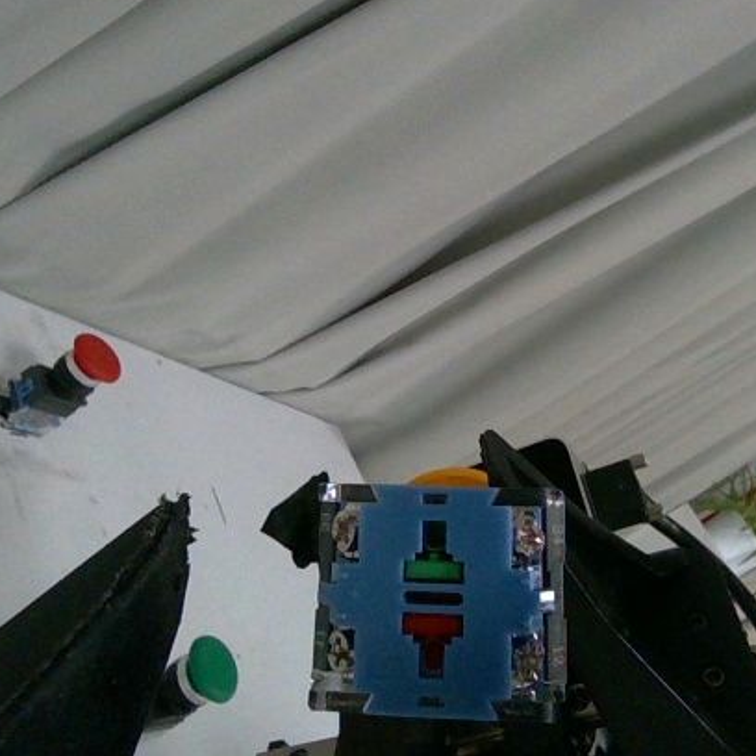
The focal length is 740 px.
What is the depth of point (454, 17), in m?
0.483
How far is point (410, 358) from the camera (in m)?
0.860
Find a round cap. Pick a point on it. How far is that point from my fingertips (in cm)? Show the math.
Where the fingertips would meet: at (480, 509), depth ≈ 10.2 cm
Round cap: at (212, 662), depth ≈ 42.9 cm
Forward = object depth − fingertip depth = 42.9 − 10.2 = 32.7 cm
Right of the fingertips ≈ -12.8 cm
Down from the fingertips ≈ 15.9 cm
Distance = √(forward² + right² + down²) = √(32.7² + (-12.8)² + 15.9²) = 38.5 cm
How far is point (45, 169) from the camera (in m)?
0.463
